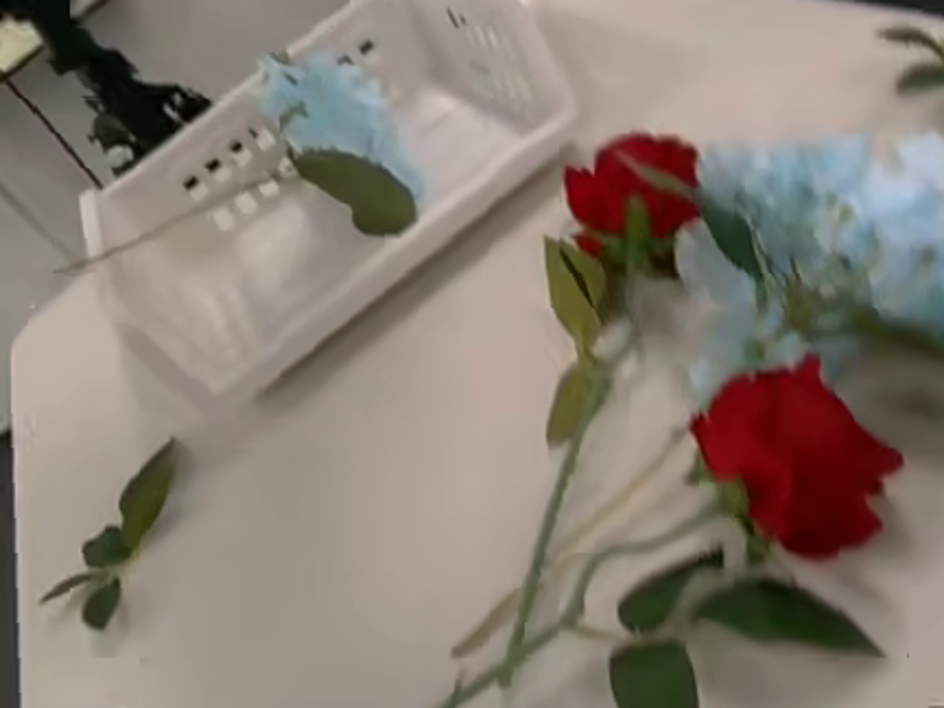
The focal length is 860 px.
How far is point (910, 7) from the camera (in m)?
1.93
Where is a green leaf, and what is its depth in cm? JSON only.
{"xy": [656, 693], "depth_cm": 31.7}
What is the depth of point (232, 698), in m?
0.45
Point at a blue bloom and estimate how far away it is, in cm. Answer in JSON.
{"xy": [317, 101], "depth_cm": 63.8}
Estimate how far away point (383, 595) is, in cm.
45.1
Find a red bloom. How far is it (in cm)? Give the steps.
Position in the image: (803, 466)
Edge pixels: (733, 382), (869, 536)
Span in pixels = √((869 - 733)² + (536 - 382)²) = 205 px
Actual span ≈ 7.8 cm
Distance = focal length × actual span / span in pixels = 860 × 7.8 / 205 = 32.7 cm
